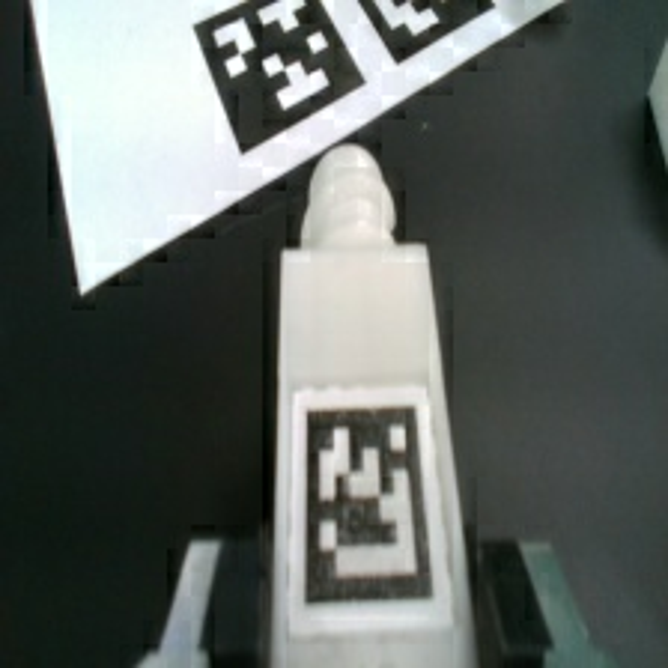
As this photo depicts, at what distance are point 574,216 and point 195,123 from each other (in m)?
0.122

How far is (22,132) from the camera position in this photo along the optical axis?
0.154 metres

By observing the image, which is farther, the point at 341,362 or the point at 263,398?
the point at 263,398

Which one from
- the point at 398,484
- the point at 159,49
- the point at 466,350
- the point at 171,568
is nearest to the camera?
the point at 398,484

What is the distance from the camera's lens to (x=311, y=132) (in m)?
0.158

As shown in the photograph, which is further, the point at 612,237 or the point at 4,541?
the point at 612,237

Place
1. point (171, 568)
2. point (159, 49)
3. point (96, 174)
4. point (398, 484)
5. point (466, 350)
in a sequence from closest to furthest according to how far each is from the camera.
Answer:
1. point (398, 484)
2. point (171, 568)
3. point (466, 350)
4. point (96, 174)
5. point (159, 49)

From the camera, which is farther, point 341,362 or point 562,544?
point 562,544

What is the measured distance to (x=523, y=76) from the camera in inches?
6.76

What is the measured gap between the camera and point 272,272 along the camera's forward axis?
13.4cm

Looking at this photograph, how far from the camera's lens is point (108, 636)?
0.096 m

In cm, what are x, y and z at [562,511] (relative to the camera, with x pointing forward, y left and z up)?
(10.9, -5.1, -2.4)

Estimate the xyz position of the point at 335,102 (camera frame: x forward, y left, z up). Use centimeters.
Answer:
(16.4, 0.1, 4.4)

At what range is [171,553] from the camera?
10.3 cm

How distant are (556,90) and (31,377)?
0.172 metres

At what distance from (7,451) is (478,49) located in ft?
0.542

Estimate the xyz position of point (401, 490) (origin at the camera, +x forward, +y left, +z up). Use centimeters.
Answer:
(6.8, -0.9, -1.3)

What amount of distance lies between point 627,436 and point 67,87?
0.598 ft

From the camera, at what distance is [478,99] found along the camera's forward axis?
0.166 m

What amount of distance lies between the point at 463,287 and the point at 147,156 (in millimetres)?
101

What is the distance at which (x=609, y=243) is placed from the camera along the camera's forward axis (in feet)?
0.463

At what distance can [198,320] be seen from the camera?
127mm
